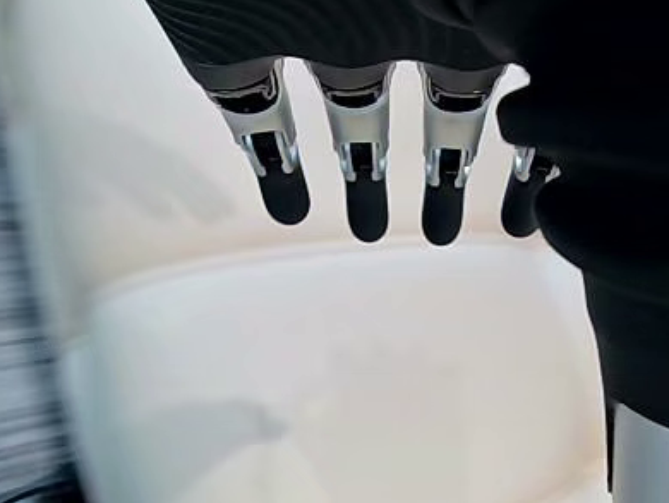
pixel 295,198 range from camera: 17.6 centimetres
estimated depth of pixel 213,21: 9.2 centimetres
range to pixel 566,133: 5.6 centimetres
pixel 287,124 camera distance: 15.5 centimetres
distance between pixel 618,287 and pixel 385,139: 12.0 centimetres
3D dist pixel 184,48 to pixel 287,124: 5.2 centimetres
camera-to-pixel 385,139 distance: 16.9 centimetres
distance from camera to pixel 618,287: 5.5 centimetres
